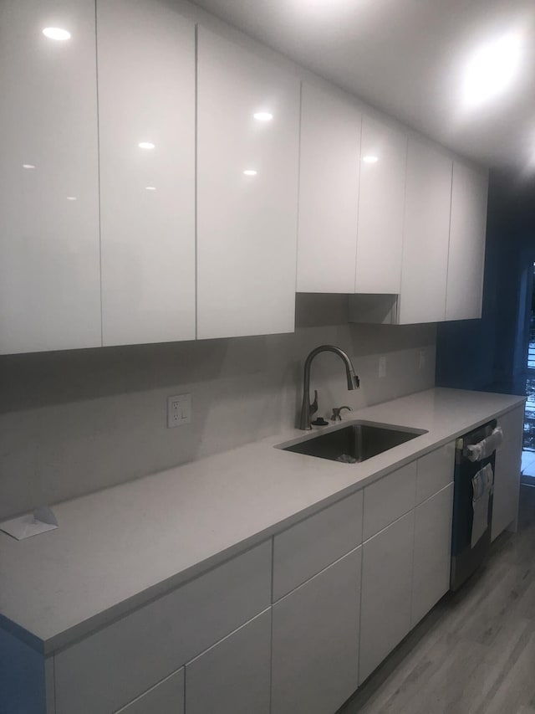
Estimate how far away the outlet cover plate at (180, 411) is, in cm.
199.7
